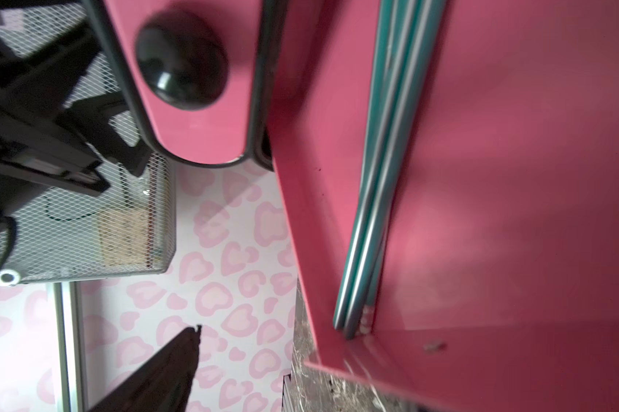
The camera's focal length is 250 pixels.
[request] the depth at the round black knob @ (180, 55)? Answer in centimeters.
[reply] 8.4 centimeters
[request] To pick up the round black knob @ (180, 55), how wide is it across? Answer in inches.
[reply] 1.1 inches
